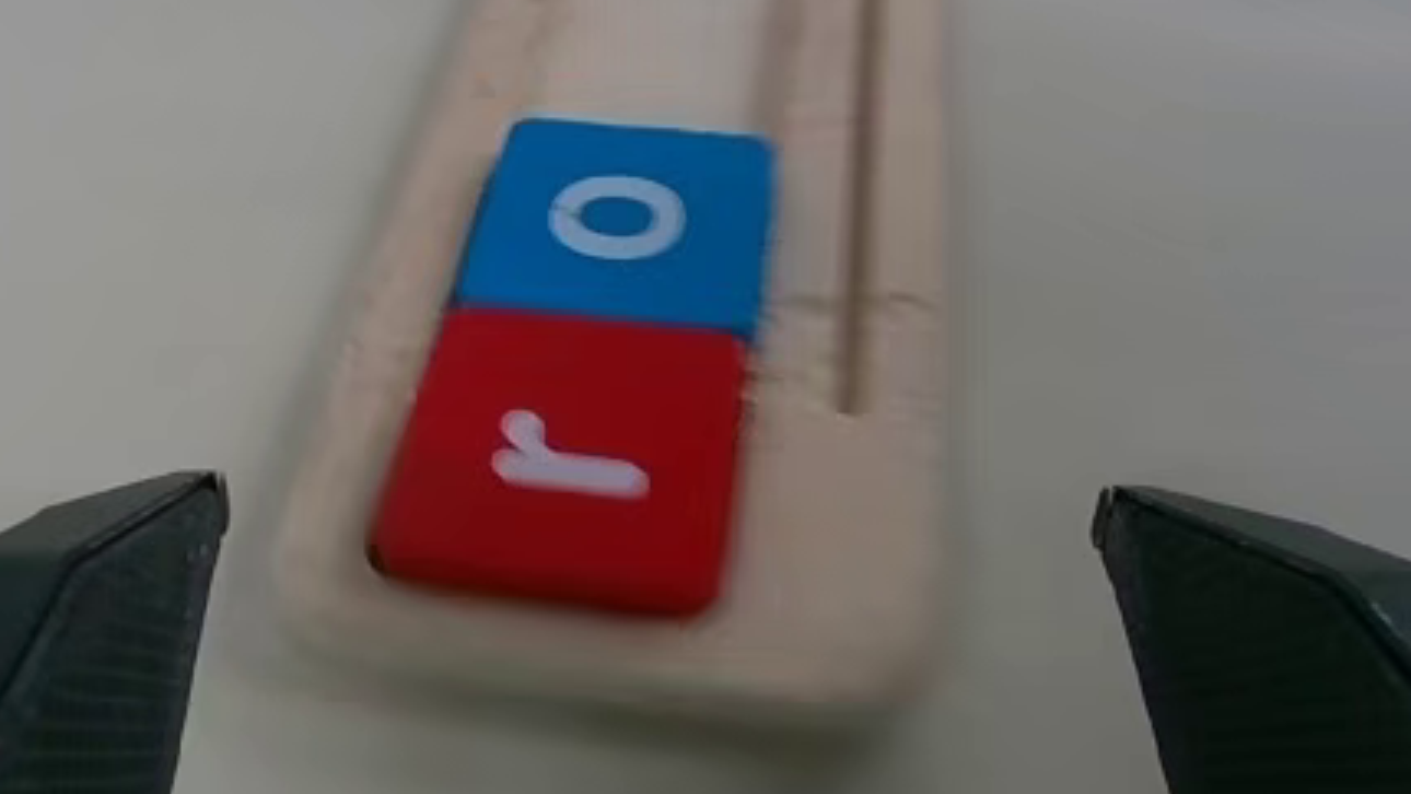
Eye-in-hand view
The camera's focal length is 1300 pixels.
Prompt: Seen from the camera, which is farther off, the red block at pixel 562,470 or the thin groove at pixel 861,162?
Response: thin groove

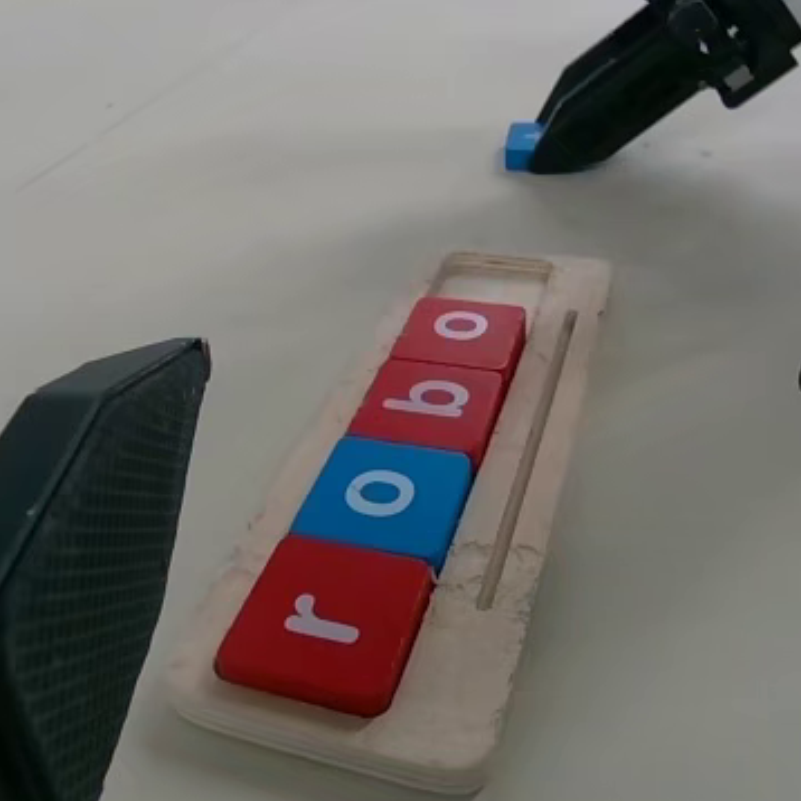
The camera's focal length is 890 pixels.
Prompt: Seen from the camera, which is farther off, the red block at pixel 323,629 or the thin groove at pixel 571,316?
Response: thin groove

